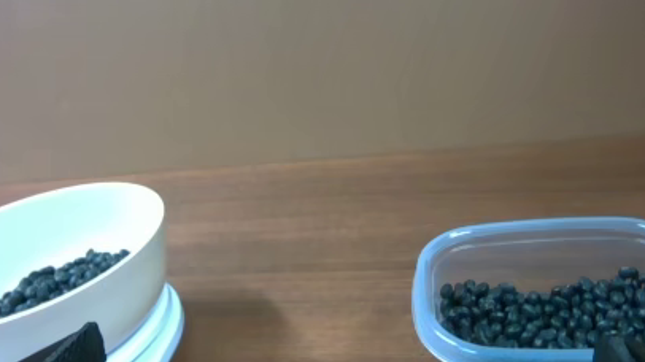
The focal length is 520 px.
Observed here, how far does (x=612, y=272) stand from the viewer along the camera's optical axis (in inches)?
12.40

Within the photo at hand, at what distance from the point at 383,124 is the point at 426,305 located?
37.0 centimetres

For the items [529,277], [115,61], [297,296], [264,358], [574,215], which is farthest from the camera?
[115,61]

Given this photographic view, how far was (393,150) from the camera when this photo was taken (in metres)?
0.631

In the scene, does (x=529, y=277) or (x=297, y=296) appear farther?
(x=297, y=296)

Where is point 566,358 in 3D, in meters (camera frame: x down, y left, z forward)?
(0.079, -0.109, 0.224)

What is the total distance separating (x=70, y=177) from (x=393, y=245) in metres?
0.487

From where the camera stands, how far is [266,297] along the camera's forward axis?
420 millimetres

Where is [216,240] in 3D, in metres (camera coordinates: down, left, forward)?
(0.058, 0.102, 0.512)

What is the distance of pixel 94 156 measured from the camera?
70.0cm

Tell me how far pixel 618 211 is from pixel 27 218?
0.492 meters

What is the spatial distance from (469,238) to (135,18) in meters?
0.471

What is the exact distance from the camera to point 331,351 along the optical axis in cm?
35.6

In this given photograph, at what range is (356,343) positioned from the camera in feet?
1.173

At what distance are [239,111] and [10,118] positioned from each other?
1.011 ft

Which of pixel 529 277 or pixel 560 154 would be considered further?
pixel 560 154

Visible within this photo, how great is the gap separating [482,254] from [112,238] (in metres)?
0.285

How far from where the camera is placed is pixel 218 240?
0.511 m

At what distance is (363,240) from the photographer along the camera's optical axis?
0.472 meters

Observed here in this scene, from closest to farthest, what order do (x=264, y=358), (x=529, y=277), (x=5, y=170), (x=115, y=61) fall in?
(x=529, y=277) → (x=264, y=358) → (x=115, y=61) → (x=5, y=170)

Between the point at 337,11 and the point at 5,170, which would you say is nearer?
the point at 337,11

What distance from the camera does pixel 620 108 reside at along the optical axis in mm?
566

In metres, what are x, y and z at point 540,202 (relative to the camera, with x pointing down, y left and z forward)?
(0.021, -0.209, 0.479)
